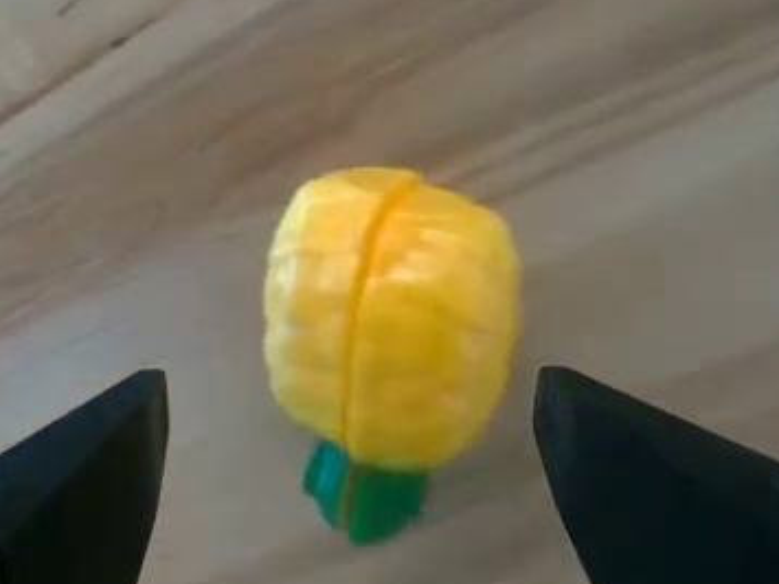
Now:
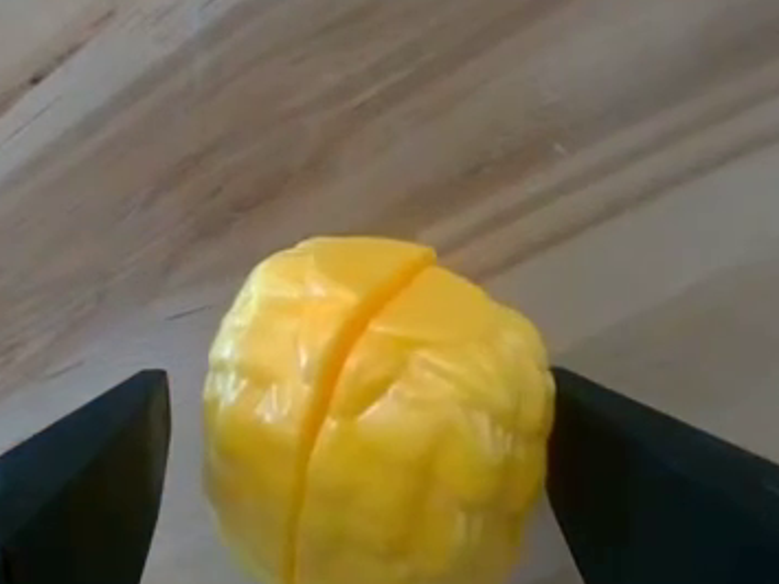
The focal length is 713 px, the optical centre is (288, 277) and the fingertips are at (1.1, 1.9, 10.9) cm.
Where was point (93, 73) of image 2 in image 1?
[167, 40]
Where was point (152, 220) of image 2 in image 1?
[203, 162]
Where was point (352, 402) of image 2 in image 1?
[384, 265]
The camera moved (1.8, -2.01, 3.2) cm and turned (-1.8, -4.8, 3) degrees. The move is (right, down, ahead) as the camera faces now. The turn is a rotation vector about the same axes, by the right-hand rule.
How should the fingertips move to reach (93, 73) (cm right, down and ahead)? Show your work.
Same point in image 1: (167, 40)
Lens distortion: small
Without the rotation = (167, 40) rotated by (1.8, 4.8, -3) degrees = (214, 23)
Shift in x = 214 - 93 = 121 px
Pixels from centre = 214 - 288 = -74 px
Depth = (focal length × move right - pixels from centre × move ahead) / shift = (713 × 1.8 - (-74) × 3.2) / 121 = (1283.4 - (-236.8)) / 121 = 1520.2 / 121 = 12.6 cm
Right of the camera = (x - centre x) × depth / focal length = (93 - 288) × 12.6 / 713 = -3.4 cm
Down from the camera = (y - centre y) × depth / focal length = (73 - 277) × 12.6 / 713 = -3.6 cm
From the fingertips = (right, down, depth) - fingertips = (-3.4, -3.6, 12.6) - (1.1, 1.9, 10.9) = (-4.5, -5.5, 1.7) cm
Would the fingertips close on that exact spot? no
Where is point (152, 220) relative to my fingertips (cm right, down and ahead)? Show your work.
Same point in image 1: (203, 162)
Lens distortion: small
Without the rotation = (203, 162) rotated by (1.8, 4.8, -3) degrees = (256, 143)
Shift in x = 256 - 152 = 104 px
Pixels from centre = 256 - 288 = -32 px
Depth = (focal length × move right - pixels from centre × move ahead) / shift = (713 × 1.8 - (-32) × 3.2) / 104 = (1283.4 - (-102.4)) / 104 = 1385.8 / 104 = 13.3 cm
Right of the camera = (x - centre x) × depth / focal length = (152 - 288) × 13.3 / 713 = -2.5 cm
Down from the camera = (y - centre y) × depth / focal length = (220 - 277) × 13.3 / 713 = -1.1 cm
From the fingertips = (right, down, depth) - fingertips = (-2.5, -1.1, 13.3) - (1.1, 1.9, 10.9) = (-3.6, -3.0, 2.4) cm
Would the fingertips close on that exact spot? no
